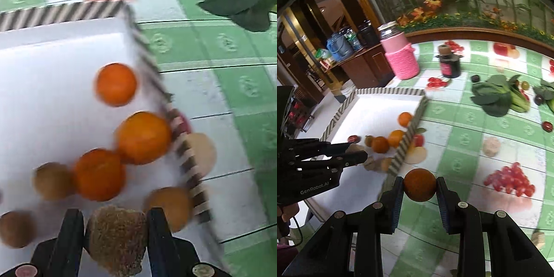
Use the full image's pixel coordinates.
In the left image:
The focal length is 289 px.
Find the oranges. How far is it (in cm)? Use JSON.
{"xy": [144, 137], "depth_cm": 17.5}
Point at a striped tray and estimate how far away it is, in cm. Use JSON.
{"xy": [6, 25], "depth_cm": 20.6}
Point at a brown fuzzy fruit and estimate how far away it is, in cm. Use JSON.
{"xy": [117, 241], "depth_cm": 10.4}
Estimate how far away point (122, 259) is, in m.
0.103
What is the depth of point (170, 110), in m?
0.180
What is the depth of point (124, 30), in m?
0.233
